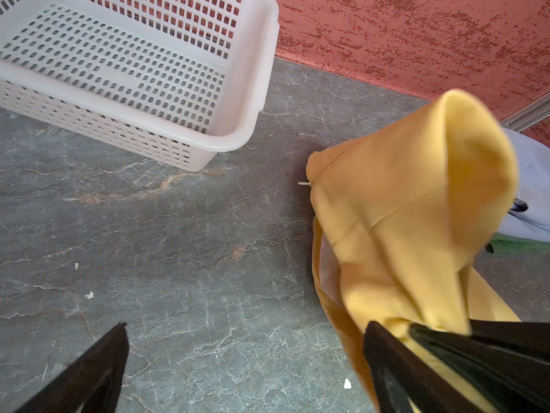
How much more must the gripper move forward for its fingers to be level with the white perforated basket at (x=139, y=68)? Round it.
31 cm
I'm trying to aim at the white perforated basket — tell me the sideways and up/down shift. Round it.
Left 15 cm; up 9 cm
